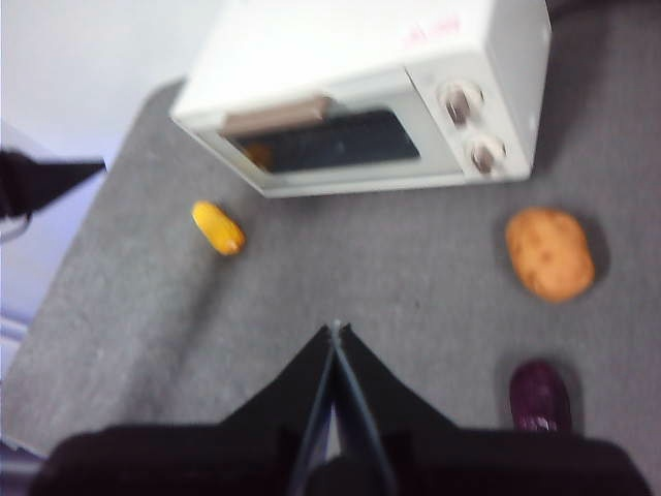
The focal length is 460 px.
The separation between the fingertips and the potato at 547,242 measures 0.317 m.
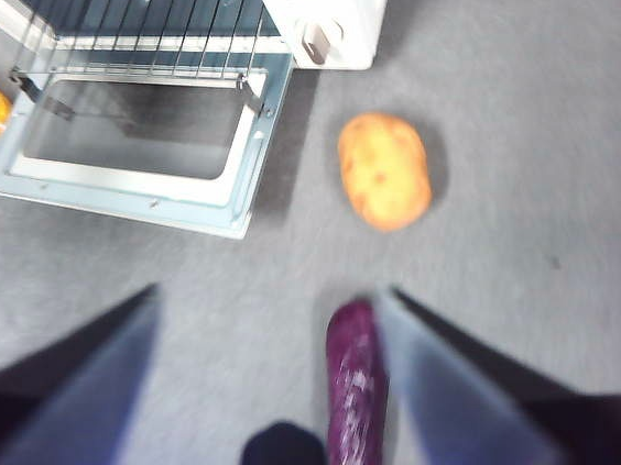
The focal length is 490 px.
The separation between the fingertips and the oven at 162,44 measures 0.384 m.
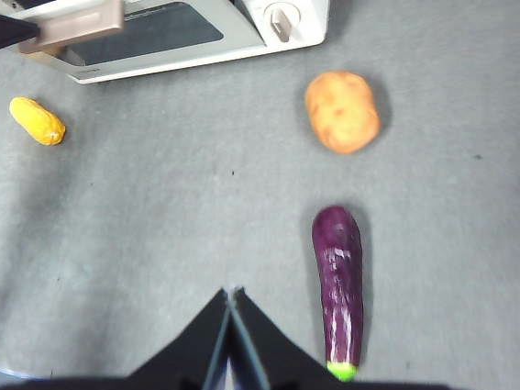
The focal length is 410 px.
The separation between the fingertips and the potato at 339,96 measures 0.313 m.
